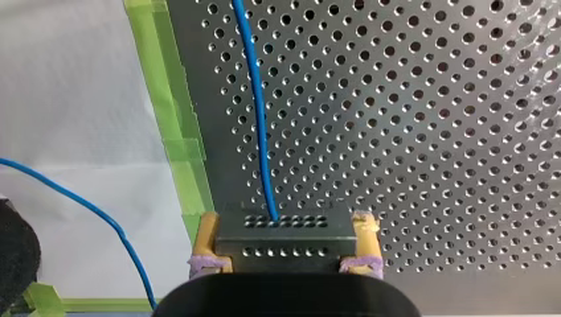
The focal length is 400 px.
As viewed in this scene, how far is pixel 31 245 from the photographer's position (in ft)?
1.738

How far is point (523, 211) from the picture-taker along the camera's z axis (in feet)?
1.218

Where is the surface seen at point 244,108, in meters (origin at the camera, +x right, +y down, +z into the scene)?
(-0.036, -0.057, 0.375)

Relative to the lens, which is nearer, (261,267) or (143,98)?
(261,267)

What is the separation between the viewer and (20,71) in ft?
1.356

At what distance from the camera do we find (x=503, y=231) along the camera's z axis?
389 millimetres

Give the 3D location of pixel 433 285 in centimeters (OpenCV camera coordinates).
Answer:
(16.2, 12.4, 42.7)

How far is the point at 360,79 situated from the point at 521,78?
127 millimetres

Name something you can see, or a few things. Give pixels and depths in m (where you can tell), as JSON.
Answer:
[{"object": "black connector", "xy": [285, 234], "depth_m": 0.110}, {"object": "blue cable", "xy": [258, 119]}, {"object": "table", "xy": [429, 132], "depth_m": 0.355}]

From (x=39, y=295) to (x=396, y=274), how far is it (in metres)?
0.489

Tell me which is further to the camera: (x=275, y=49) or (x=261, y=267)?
(x=275, y=49)

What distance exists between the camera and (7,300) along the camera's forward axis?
490 mm

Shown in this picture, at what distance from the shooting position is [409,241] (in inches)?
16.14

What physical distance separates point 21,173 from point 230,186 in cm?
27.1

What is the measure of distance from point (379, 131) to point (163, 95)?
0.207 m

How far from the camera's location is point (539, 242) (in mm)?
384

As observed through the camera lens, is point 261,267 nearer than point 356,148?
Yes

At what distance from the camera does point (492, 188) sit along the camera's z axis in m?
0.372
